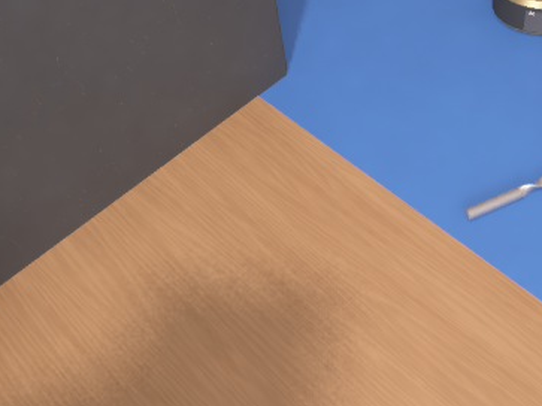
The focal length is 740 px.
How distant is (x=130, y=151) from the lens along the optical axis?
0.549 metres

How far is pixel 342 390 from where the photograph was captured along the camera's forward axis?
0.438 meters

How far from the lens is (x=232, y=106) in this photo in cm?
60.2

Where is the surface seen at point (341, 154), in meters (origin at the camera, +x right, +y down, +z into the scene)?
(0.054, -0.037, 0.562)

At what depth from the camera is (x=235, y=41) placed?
56.7 centimetres

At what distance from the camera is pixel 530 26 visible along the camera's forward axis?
2.012 feet

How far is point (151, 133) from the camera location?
554 mm

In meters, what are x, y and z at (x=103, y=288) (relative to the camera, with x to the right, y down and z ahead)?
(-0.108, 0.056, 0.513)

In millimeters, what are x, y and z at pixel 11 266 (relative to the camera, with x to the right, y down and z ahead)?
(-169, 41, 526)

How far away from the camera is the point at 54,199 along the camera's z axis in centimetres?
52.2

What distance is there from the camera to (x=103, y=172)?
54.1 centimetres

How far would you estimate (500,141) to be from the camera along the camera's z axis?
1.794 feet
